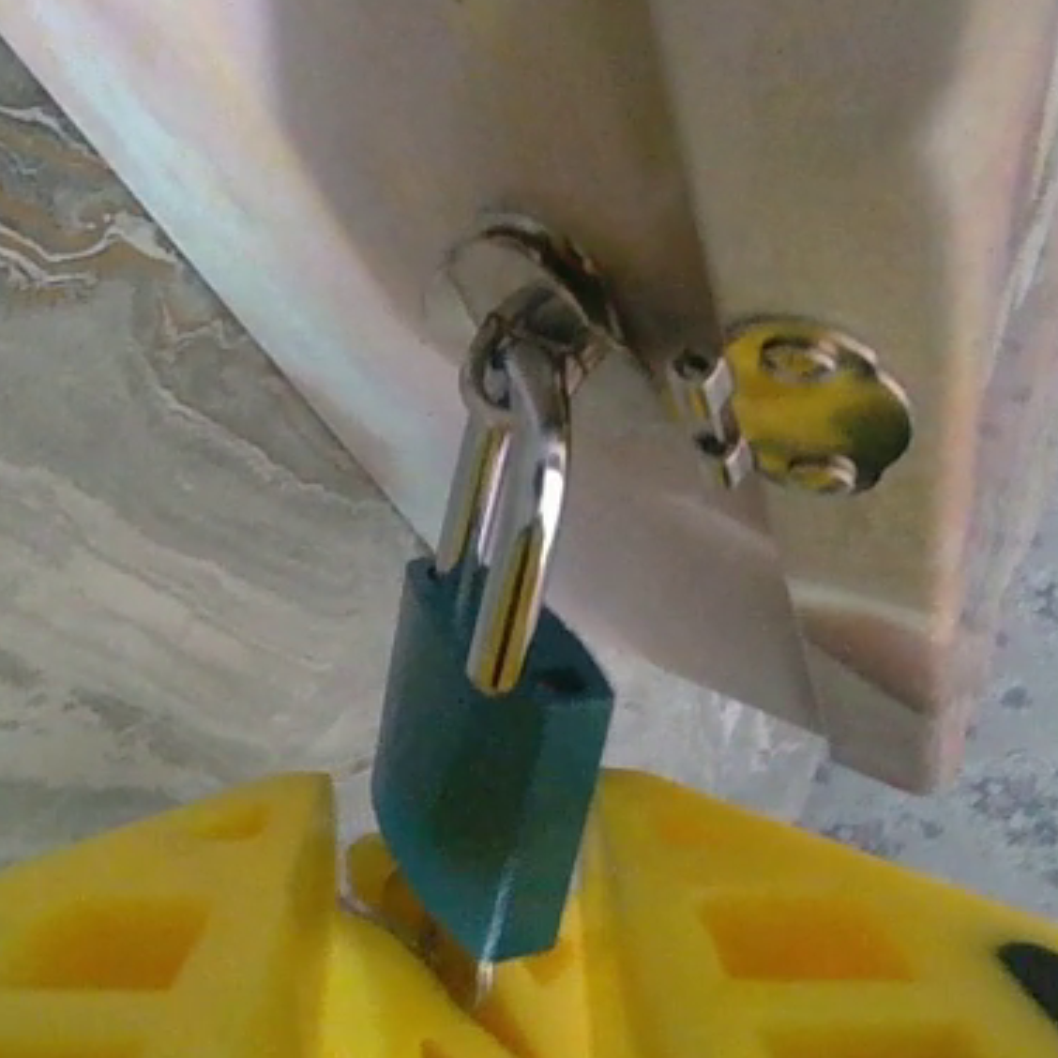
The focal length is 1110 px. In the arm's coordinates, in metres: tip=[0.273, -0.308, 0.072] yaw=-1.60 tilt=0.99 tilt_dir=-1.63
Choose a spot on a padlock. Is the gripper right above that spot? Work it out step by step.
Padlock: pixel (496, 713)
Spot straight below the gripper: (20, 606)
Gap right in the picture ≈ 0.000 m
Gap up in the picture ≈ 0.016 m, ignoring height (the point only appears below the landing spot because of the viewpoint)
Picture right, in the arm's axes = (cos(yaw), sin(yaw)) = (cos(-1.60), sin(-1.60)) = (-0.029, -1.000)
Picture up, in the arm's axes = (-sin(yaw), cos(yaw)) = (1.000, -0.029)
Move = gap right · picture right + gap up · picture up = 0.000 · (-0.029, -1.000) + 0.016 · (1.000, -0.029) = (0.016, 0.000) m
Goal = tip + move = (0.273, -0.308) + (0.016, 0.000) = (0.289, -0.308) m
Length of the move = √(0.016² + 0.000²) = 0.016 m
Lined up (within 0.02 m)? 0.016 < 0.02, so yes
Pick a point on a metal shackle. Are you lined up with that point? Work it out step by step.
Metal shackle: pixel (510, 485)
Spot straight below the gripper: (20, 606)
Gap right in the picture ≈ 0.002 m
Gap up in the picture ≈ 0.034 m
Picture right, in the arm's axes = (cos(yaw), sin(yaw)) = (cos(-1.60), sin(-1.60)) = (-0.029, -1.000)
Picture up, in the arm's axes = (-sin(yaw), cos(yaw)) = (1.000, -0.029)
Move = gap right · picture right + gap up · picture up = 0.002 · (-0.029, -1.000) + 0.034 · (1.000, -0.029) = (0.034, -0.003) m
Goal = tip + move = (0.273, -0.308) + (0.034, -0.003) = (0.307, -0.311) m
Length of the move = √(0.034² + (-0.003)²) = 0.034 m
Lined up (within 0.02 m)? 0.034 ≥ 0.02, so no
